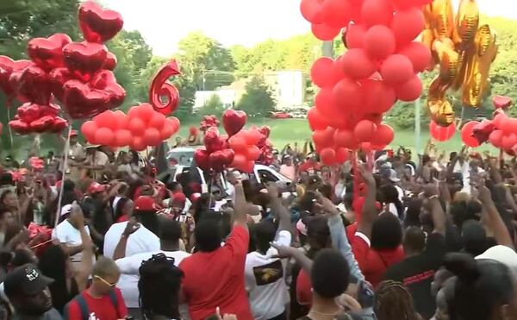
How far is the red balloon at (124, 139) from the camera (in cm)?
1239.8
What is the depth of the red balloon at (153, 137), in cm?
1244.5
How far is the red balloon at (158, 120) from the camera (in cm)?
1256.2
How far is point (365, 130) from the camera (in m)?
8.64
